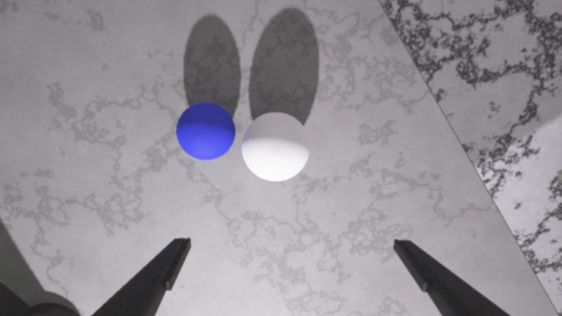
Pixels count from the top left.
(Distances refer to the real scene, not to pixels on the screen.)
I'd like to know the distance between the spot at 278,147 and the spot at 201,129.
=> Approx. 0.07 metres
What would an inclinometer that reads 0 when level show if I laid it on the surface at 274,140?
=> Approx. 23 degrees
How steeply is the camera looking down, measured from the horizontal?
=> Approx. 73 degrees
